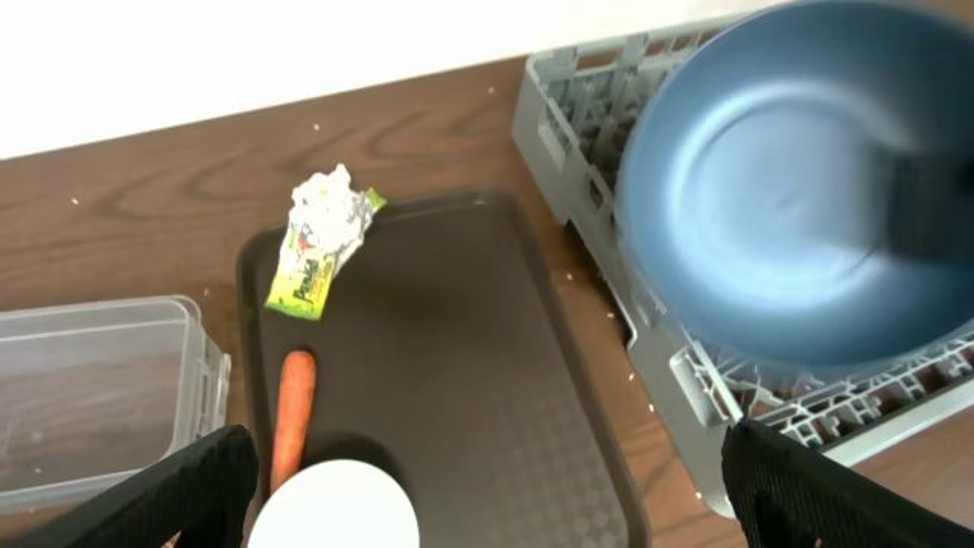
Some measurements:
Using the crumpled yellow-green wrapper at pixel [324, 244] as the baseline, is the large dark-blue bowl at pixel [792, 181] closer to the camera or farther from it? closer
In camera-relative terms, what left/right, up/down and forward/back movement carries the large dark-blue bowl at pixel [792, 181] to the position of the white bowl at pixel [343, 515]? [cm] Use signs: + is right and down and forward. [-29.8, +24.3, +8.3]
Looking at the picture, would you say the crumpled yellow-green wrapper at pixel [324, 244] is left or right of the large dark-blue bowl at pixel [792, 181]? left
